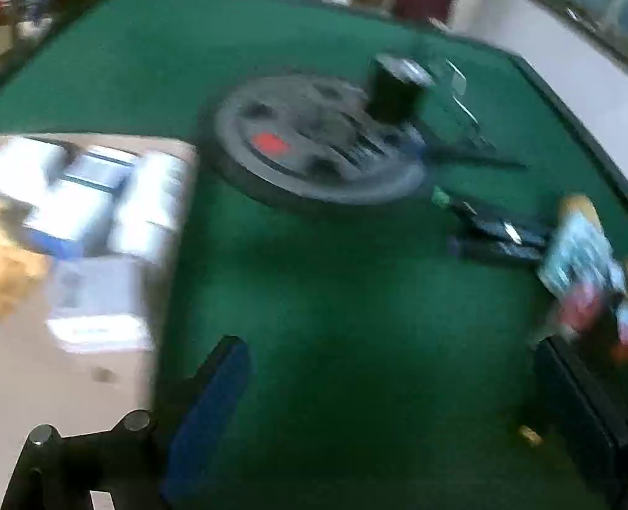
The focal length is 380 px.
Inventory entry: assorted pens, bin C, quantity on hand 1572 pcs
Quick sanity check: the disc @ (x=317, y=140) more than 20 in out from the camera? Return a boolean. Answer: False
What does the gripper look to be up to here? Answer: It seems to be moving over a cluttered green surface, probably to pick up or sort small items.
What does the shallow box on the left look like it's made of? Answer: It looks like cardboard.
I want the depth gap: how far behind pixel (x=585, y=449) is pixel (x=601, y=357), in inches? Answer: Approx. 5.9 in.
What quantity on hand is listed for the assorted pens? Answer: The entry lists 1572 pcs on hand.
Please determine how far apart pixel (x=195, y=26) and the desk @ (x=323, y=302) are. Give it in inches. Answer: Approx. 16.2 in.
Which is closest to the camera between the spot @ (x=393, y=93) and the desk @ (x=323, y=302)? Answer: The desk.
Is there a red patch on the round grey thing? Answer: Yes, there's a red patch on it.
